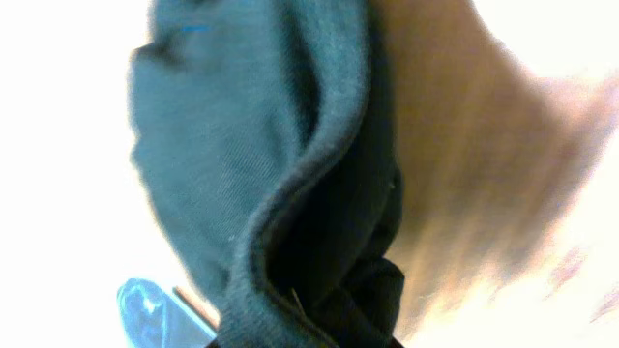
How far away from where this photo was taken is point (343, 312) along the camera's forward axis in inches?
2.61
